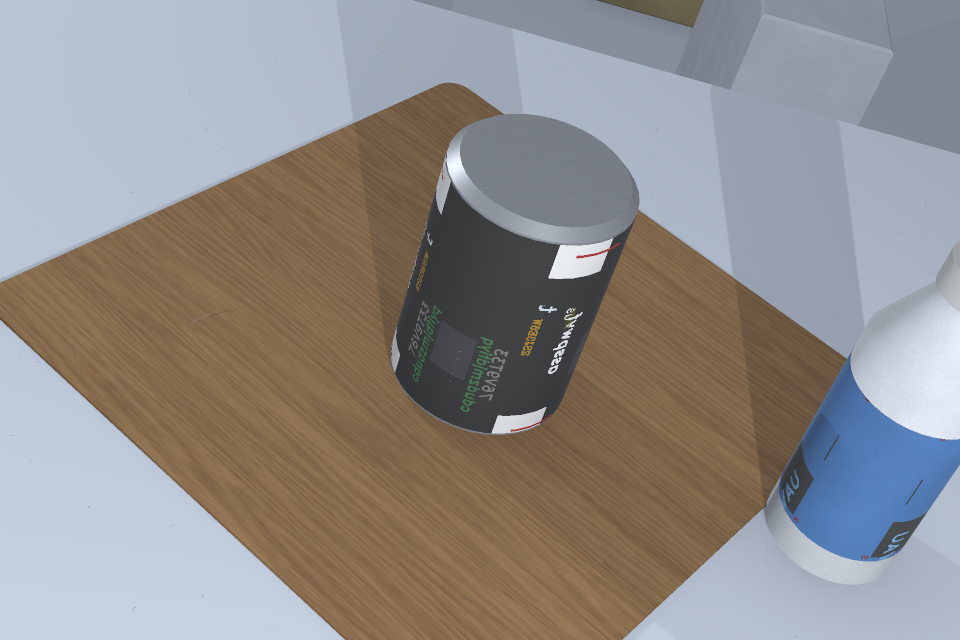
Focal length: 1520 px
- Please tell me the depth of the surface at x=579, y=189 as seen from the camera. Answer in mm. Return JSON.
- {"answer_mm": 556}
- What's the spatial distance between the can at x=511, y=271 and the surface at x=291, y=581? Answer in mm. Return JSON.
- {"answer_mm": 134}
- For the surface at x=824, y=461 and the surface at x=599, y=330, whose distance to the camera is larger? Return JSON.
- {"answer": "surface at x=599, y=330"}
